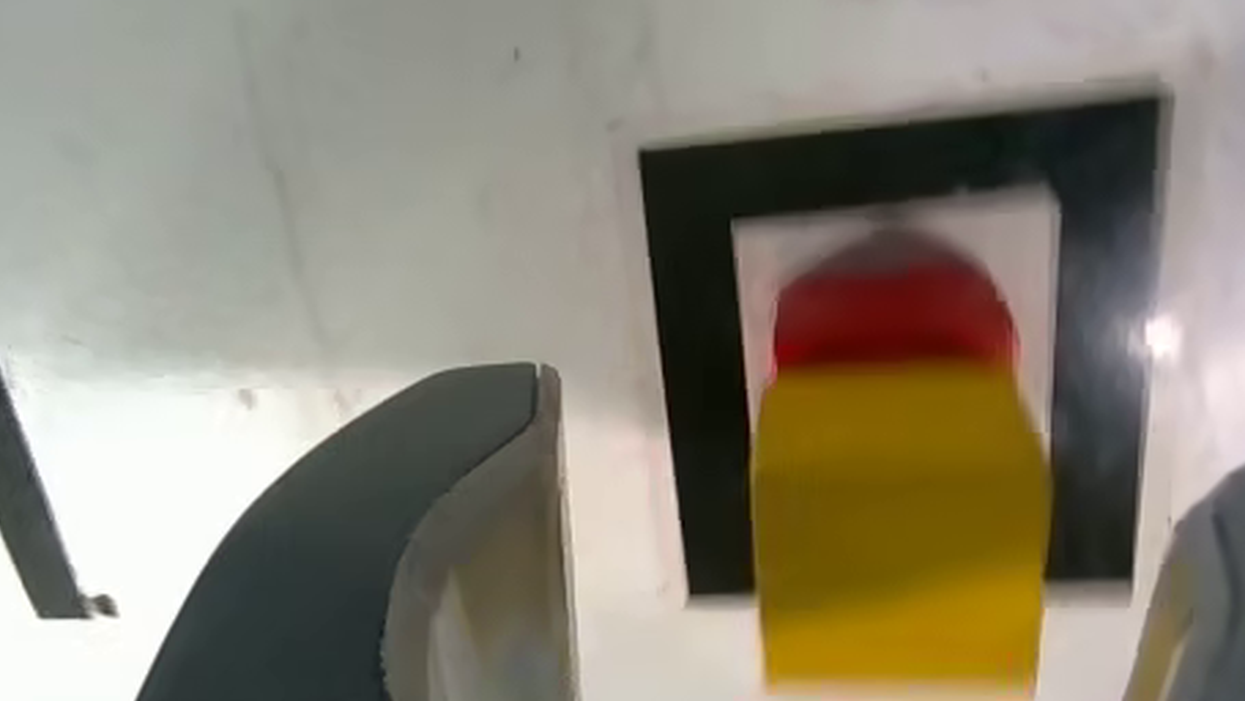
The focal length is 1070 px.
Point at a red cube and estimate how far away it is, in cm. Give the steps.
Pixel: (893, 310)
Opposite edges: (776, 305), (1005, 298)
Size in pixels = √((1005 − 776)² + (305 − 298)²) = 229 px
Physical size ≈ 4.1 cm
Distance = focal length × physical size ÷ size in pixels = 1070 × 4.1 ÷ 229 = 19.2 cm
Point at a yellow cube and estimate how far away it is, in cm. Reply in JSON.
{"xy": [901, 521], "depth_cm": 15.2}
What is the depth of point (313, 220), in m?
0.236
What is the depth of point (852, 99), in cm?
20.2
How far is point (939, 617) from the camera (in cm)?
15.7
